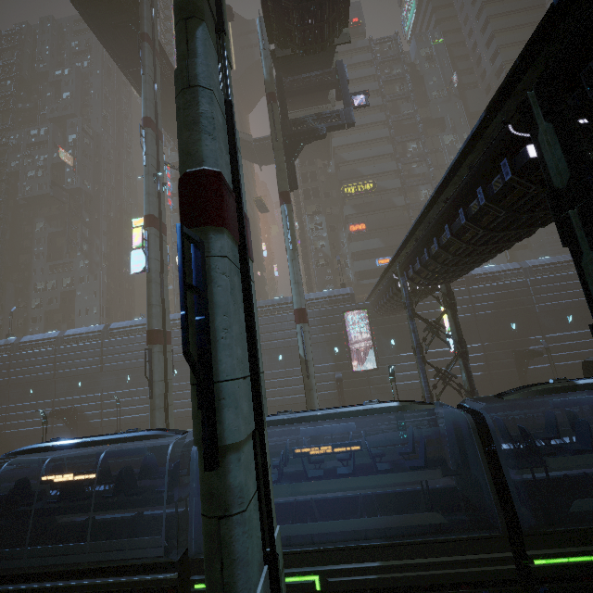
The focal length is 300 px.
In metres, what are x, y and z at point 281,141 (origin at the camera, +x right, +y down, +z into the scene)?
(-1.20, -12.23, 23.36)

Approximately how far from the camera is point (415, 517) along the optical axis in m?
7.57

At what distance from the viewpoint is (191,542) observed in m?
7.82

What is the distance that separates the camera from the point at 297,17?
62.1ft

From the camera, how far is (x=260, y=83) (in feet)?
215

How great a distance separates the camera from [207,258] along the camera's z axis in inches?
192

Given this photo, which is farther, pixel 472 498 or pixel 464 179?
pixel 464 179

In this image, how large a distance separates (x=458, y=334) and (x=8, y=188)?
78.3 meters

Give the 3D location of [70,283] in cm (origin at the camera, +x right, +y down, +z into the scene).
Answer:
(-4062, -225, 5338)

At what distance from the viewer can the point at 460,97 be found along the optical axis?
51750 millimetres

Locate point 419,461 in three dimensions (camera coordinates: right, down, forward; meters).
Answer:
(3.45, 4.65, 8.33)

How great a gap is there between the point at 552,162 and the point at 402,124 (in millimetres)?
52681

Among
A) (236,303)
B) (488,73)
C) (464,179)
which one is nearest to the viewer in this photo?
(236,303)

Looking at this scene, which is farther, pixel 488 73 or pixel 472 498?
pixel 488 73

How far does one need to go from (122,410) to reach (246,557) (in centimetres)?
3586

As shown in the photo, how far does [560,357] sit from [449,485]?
28.9 metres

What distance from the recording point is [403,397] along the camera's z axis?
3052 centimetres

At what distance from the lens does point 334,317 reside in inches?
1286

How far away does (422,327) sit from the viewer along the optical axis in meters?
31.4

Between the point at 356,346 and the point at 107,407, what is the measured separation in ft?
94.1

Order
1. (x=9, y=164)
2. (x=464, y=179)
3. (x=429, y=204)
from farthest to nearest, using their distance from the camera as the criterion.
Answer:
1. (x=9, y=164)
2. (x=429, y=204)
3. (x=464, y=179)

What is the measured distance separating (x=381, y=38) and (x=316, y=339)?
55074 millimetres

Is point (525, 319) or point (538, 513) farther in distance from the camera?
point (525, 319)
